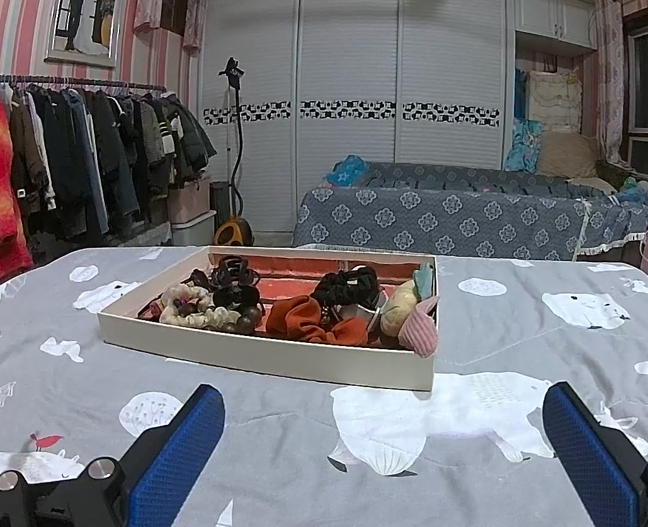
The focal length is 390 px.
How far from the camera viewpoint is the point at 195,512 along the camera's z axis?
17.3 cm

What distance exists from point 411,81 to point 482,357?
346.8 cm

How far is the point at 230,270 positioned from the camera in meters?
0.401

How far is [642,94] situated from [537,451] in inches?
150.04

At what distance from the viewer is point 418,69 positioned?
3.185 m

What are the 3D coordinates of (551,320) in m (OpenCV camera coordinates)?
(0.240, 0.060, 0.360)

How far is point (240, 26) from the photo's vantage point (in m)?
3.270

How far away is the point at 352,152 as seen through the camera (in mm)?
3520

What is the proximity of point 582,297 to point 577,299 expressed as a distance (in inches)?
0.47

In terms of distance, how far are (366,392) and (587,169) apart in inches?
149.58

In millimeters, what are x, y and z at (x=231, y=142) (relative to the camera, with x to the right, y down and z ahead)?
(-931, -1178, 3635)

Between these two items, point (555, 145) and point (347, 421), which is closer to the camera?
point (347, 421)

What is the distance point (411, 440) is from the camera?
0.227 m

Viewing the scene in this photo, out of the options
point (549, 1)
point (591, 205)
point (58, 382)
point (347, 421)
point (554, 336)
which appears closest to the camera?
point (347, 421)

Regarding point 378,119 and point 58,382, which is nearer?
point 58,382

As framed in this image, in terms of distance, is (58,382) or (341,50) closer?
(58,382)

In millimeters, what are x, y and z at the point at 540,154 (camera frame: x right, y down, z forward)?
(2024, -1068, 3190)

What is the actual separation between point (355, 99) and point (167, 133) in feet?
6.032

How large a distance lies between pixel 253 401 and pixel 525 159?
369.8cm

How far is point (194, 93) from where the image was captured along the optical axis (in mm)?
3534

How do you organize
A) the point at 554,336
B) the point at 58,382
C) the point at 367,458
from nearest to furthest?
the point at 367,458 → the point at 58,382 → the point at 554,336

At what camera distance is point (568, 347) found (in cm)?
30.6

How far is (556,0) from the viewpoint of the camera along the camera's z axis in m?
2.647
